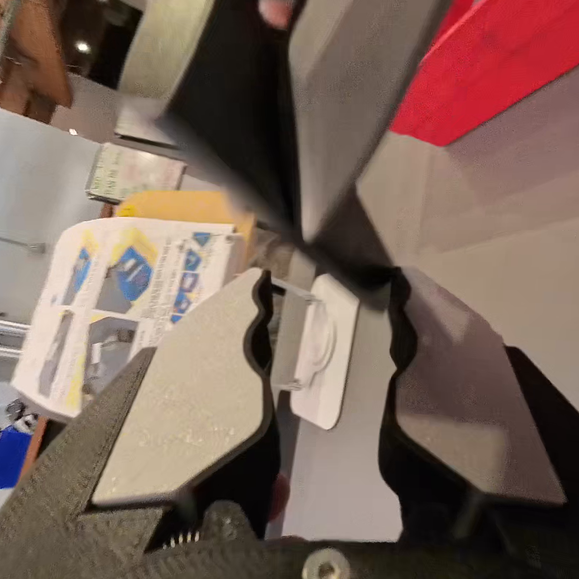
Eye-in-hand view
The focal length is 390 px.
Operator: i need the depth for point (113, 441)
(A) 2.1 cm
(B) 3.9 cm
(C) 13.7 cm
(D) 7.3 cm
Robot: D
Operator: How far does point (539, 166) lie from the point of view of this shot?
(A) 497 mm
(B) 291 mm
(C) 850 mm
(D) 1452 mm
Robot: B
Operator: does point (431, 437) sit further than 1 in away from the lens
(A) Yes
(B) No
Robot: A
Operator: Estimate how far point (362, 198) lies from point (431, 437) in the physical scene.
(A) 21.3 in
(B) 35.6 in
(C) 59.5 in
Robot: A
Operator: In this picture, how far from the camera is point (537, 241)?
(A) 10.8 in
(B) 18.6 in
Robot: A
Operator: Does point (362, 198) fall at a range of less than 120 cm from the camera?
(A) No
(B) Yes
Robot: B
